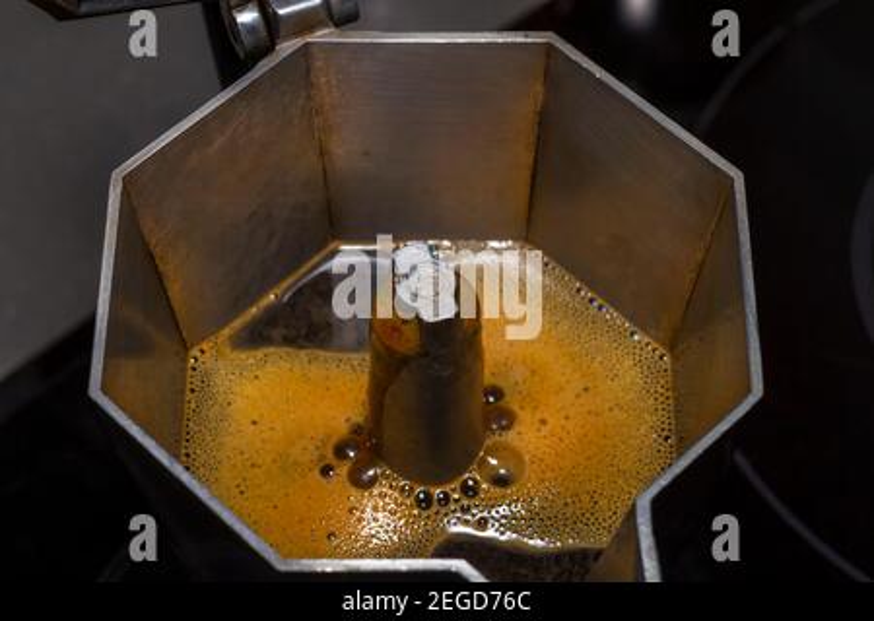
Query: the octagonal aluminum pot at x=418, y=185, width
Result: 10.2 cm.
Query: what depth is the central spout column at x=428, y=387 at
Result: 31.9 cm.
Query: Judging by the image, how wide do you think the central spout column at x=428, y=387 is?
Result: 1.7 cm.
